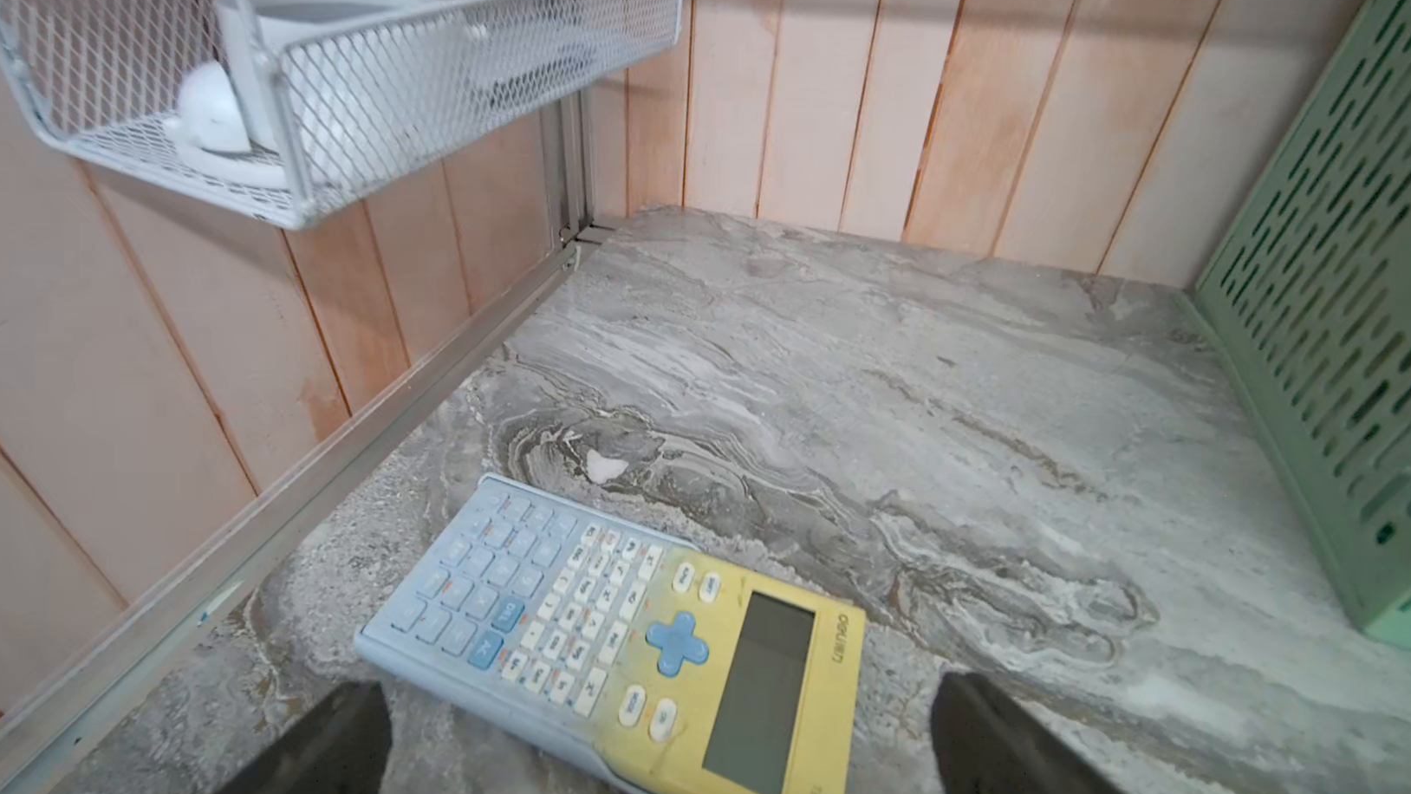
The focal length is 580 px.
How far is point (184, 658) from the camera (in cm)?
20.5
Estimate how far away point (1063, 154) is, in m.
0.400
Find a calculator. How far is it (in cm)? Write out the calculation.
Location: (666, 667)
Edge pixels: (432, 544), (849, 755)
Apparent size = √((849 - 432)² + (755 - 544)²) = 467 px
Actual size ≈ 15.7 cm
Distance from the camera = focal length × actual size / apparent size = 580 × 15.7 / 467 = 19.5 cm
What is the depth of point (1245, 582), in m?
0.232
